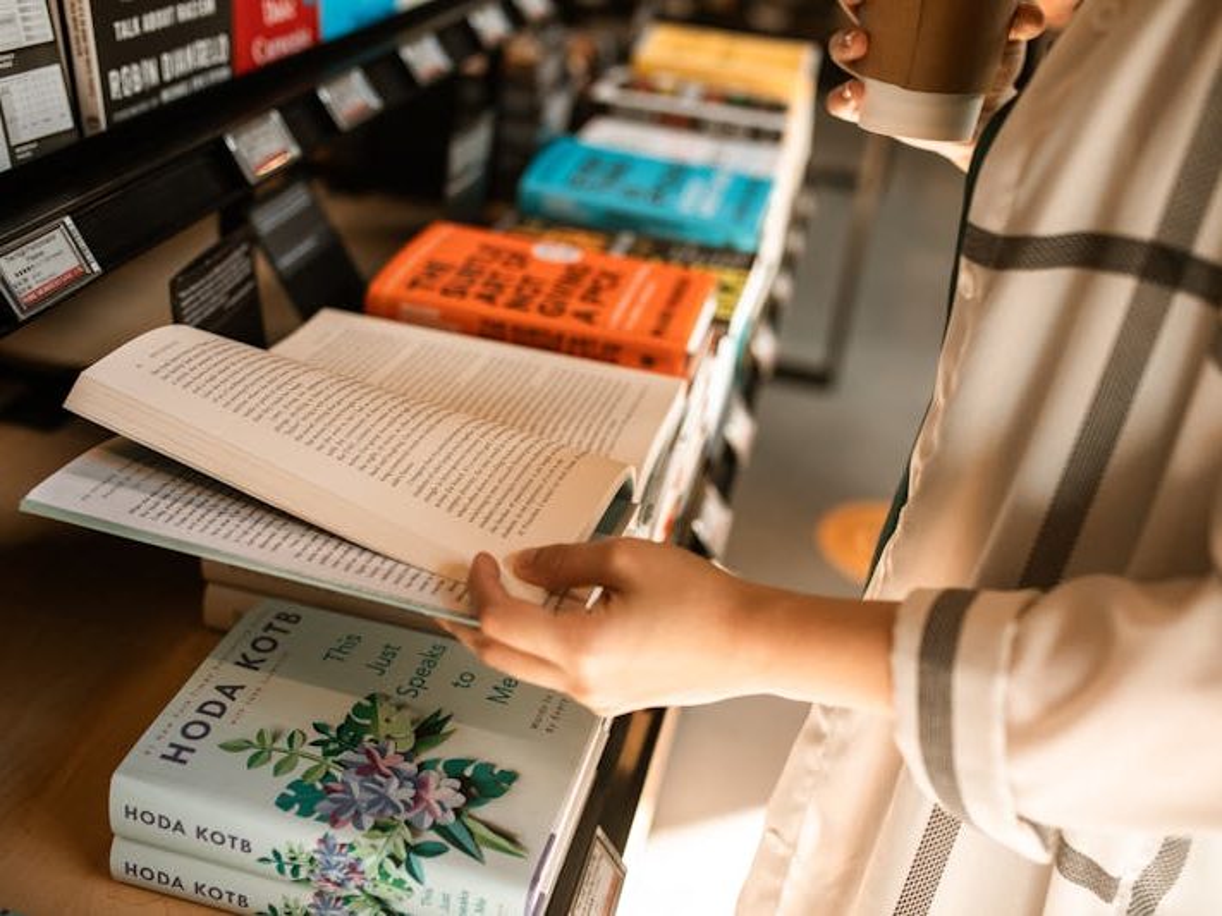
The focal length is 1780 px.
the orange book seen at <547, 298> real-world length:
20 centimeters
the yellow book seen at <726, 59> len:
17 centimeters
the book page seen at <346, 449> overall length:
24 centimeters
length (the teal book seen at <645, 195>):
18 centimeters
